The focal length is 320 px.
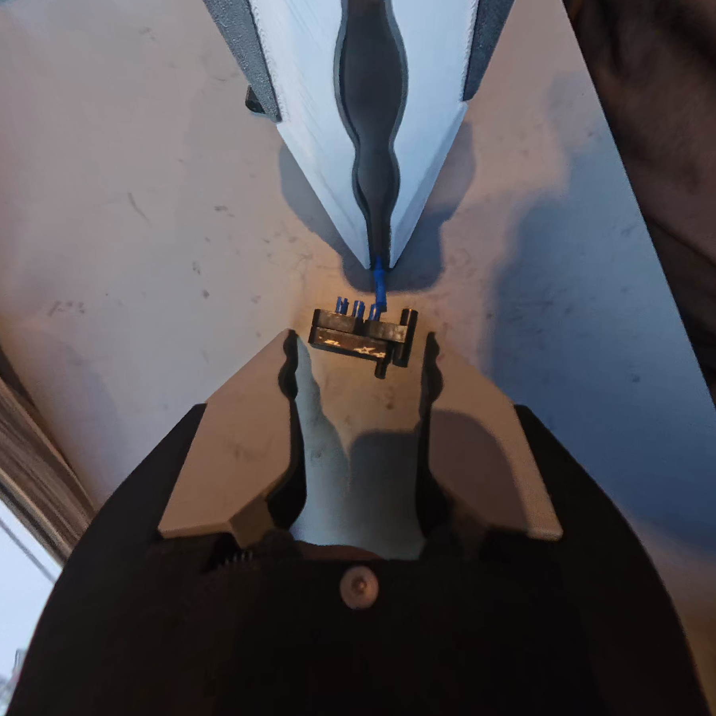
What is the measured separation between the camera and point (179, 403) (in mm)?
155

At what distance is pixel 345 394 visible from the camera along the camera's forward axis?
6.07 inches

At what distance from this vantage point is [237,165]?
0.526ft

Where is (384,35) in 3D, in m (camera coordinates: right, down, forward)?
(0.013, -0.159, 0.161)

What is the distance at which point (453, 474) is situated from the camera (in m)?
0.071

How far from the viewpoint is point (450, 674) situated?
4.1 cm

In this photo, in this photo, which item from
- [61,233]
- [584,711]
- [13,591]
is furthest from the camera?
[61,233]

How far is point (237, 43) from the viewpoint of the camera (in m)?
0.094

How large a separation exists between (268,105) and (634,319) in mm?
179

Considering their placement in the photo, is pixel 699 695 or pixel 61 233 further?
pixel 61 233

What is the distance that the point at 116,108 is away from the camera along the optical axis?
0.163m

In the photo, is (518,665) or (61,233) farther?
(61,233)

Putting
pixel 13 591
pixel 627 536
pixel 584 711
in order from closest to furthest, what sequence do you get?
pixel 584 711, pixel 627 536, pixel 13 591

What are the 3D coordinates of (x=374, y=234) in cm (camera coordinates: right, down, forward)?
(0.9, -6.0, 15.7)

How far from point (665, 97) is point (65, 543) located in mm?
355

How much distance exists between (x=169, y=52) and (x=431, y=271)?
17.0 centimetres

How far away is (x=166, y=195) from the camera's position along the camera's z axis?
16.0cm

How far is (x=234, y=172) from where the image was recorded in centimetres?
16.0

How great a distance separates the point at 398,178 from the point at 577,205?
0.328 ft

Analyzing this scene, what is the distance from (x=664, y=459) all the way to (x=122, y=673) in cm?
20.7

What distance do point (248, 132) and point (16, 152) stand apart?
114mm

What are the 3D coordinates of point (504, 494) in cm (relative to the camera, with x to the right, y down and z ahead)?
(3.1, 2.9, 6.7)

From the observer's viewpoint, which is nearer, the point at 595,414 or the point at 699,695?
the point at 699,695
